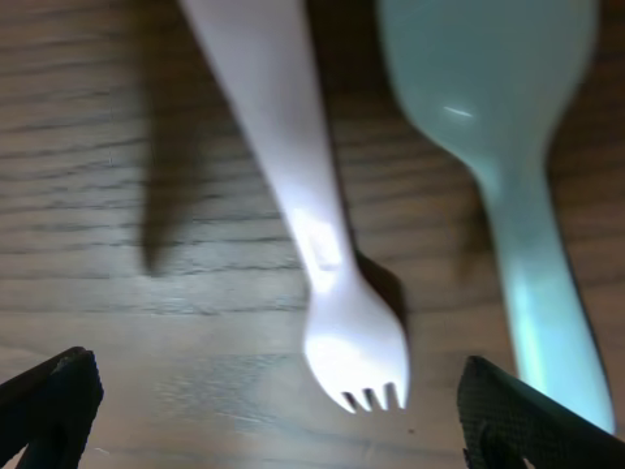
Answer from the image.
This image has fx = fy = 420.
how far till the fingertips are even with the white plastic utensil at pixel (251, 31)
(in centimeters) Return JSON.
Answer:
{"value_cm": 1.9}
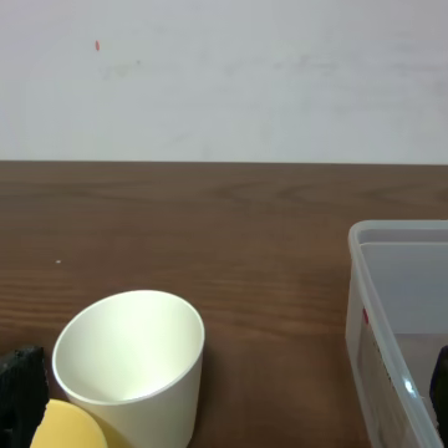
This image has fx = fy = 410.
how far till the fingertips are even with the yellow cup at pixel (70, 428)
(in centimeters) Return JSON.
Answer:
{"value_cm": 4.5}
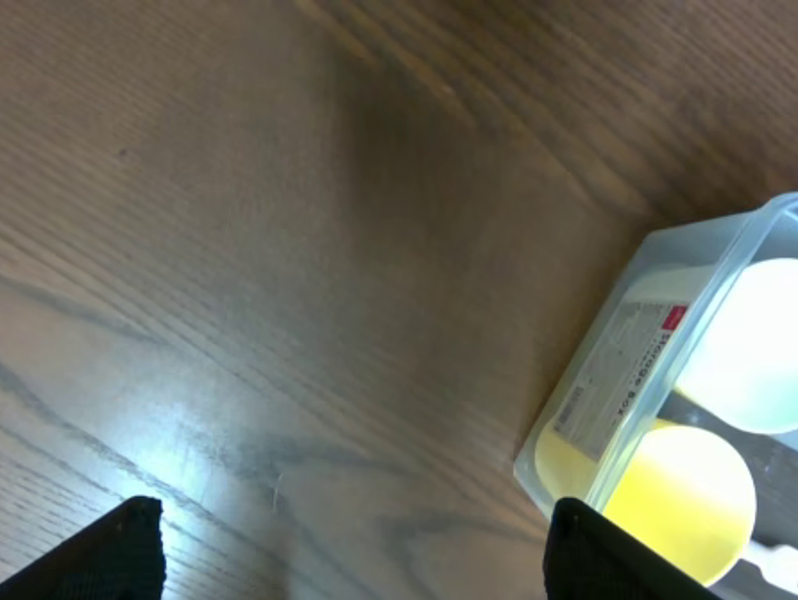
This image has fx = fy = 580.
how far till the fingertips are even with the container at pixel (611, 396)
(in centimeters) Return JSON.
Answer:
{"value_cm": 15.1}
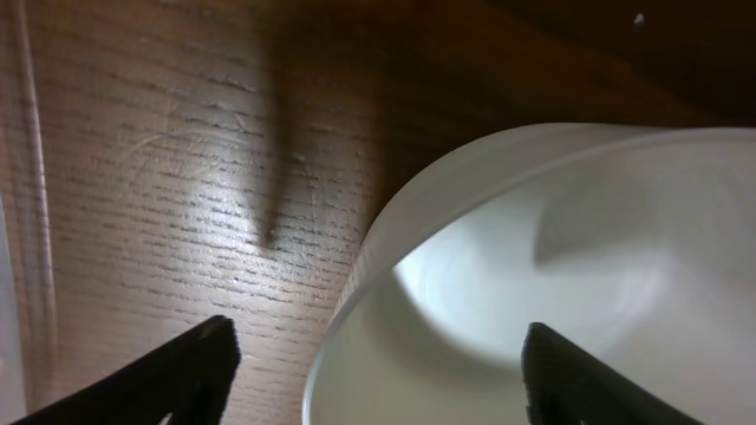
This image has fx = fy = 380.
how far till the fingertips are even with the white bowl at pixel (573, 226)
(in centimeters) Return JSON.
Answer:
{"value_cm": 3.1}
